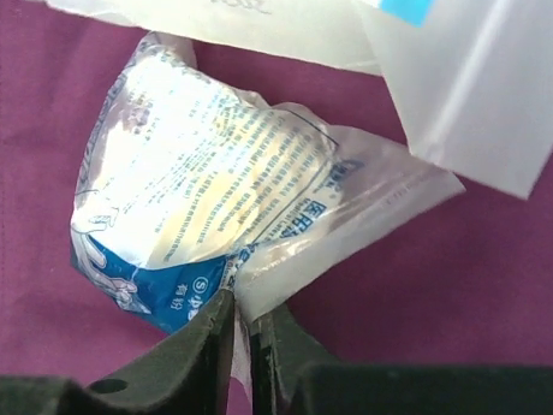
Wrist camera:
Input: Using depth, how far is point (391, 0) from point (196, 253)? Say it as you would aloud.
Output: eight centimetres
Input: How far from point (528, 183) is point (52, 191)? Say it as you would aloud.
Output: eighteen centimetres
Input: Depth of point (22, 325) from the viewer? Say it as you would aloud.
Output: twenty-two centimetres
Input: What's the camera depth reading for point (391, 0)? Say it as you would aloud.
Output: ten centimetres
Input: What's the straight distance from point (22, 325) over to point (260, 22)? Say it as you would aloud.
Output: nineteen centimetres
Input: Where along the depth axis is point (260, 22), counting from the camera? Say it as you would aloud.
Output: eleven centimetres
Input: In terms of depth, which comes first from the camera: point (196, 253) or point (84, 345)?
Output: point (196, 253)
